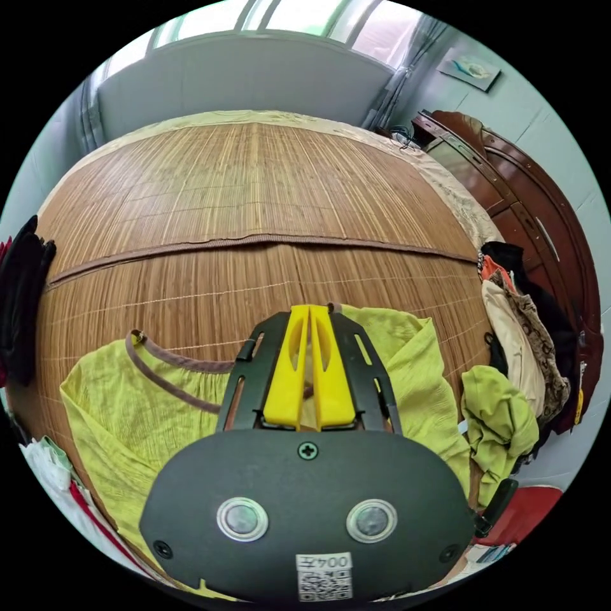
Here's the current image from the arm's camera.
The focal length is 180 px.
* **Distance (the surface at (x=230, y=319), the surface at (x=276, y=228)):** 19.1 cm
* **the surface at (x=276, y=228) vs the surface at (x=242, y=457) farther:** the surface at (x=276, y=228)
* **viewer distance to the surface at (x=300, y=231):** 33.5 cm
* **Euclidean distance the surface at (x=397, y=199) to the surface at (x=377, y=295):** 43.8 cm
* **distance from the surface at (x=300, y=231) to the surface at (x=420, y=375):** 34.6 cm
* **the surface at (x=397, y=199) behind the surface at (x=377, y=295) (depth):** 17.5 cm
